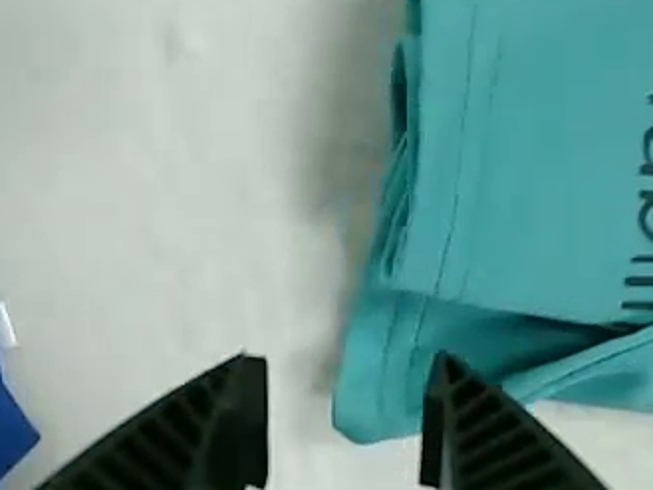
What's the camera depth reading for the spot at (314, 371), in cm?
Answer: 24.3 cm.
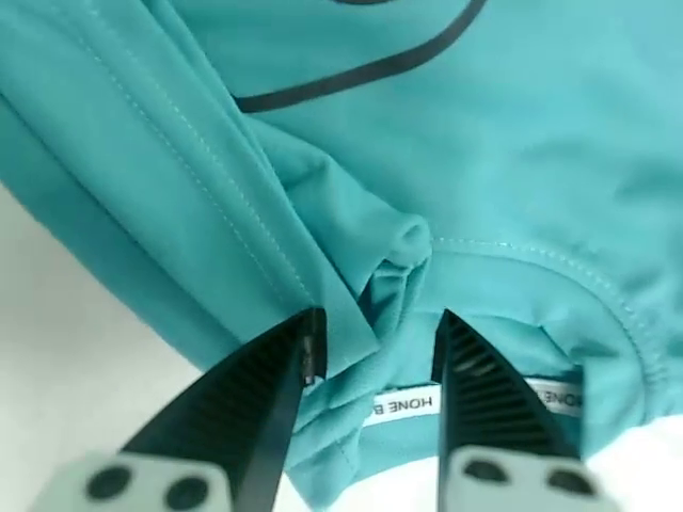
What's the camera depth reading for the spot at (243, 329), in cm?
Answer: 13.6 cm.
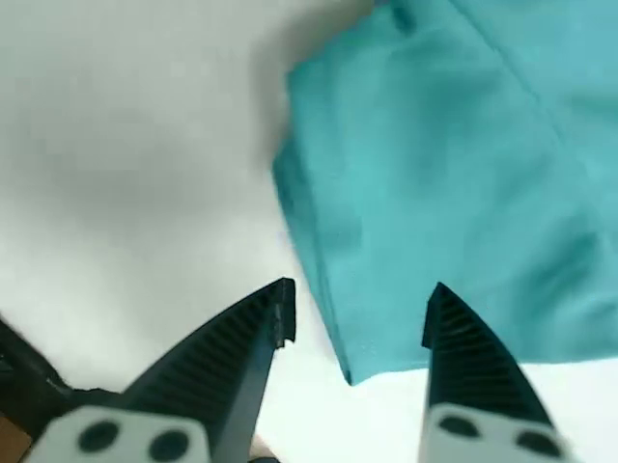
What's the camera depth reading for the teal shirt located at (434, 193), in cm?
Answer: 14.1 cm.
